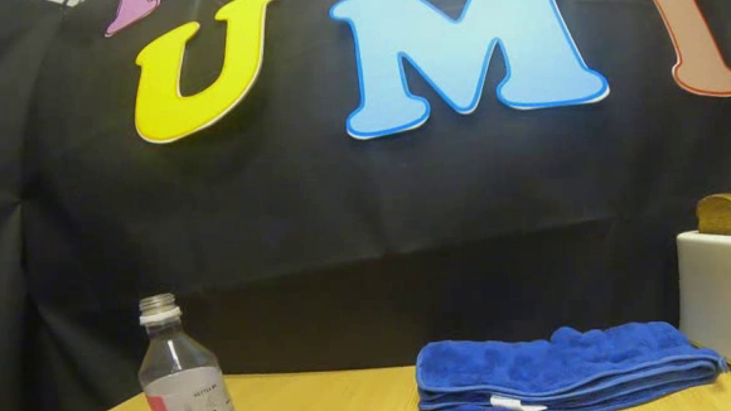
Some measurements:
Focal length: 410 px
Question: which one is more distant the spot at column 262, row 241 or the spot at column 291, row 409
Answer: The spot at column 262, row 241

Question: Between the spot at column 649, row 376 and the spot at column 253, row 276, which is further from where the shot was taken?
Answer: The spot at column 253, row 276

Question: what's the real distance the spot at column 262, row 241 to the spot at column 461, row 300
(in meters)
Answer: 0.317 m

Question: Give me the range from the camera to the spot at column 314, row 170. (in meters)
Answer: 0.602 m

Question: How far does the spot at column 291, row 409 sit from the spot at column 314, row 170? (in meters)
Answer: 0.380 m

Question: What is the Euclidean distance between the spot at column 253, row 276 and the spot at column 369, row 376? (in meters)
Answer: 0.251 m

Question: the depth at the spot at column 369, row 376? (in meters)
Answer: 0.532 m

